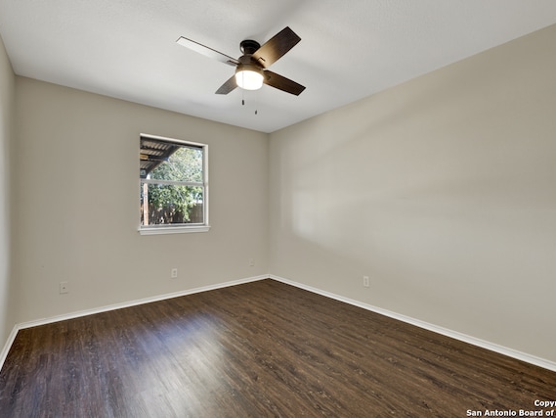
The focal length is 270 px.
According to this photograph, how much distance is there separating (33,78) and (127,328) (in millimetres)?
2747

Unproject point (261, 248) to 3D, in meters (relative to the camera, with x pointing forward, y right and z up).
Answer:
(4.71, -0.29, -0.69)

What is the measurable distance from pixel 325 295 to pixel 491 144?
2598 mm

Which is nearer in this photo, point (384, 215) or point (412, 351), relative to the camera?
point (412, 351)

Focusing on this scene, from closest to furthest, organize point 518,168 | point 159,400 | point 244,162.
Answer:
1. point 159,400
2. point 518,168
3. point 244,162

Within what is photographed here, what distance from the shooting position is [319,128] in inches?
152

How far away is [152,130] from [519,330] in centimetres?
440

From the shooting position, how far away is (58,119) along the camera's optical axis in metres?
2.98

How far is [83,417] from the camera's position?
1604 mm

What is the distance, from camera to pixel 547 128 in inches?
78.5

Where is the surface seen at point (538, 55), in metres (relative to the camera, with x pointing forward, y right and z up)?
(2.03, 2.04, 1.20)

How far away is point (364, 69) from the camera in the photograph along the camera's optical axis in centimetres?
262

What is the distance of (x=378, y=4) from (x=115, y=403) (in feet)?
10.2

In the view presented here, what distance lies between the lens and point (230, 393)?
1783mm

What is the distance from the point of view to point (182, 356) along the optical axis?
2.24 meters

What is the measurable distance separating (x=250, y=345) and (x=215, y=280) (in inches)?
74.6

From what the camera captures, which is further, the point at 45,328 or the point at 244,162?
the point at 244,162

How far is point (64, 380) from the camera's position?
1956 millimetres

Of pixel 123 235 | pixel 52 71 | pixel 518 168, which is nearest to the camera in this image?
pixel 518 168

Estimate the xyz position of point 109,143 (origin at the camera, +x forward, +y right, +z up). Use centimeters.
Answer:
(329, -202, 79)

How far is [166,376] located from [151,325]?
39.2 inches

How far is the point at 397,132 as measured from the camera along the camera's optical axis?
2957mm

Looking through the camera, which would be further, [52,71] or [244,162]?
[244,162]
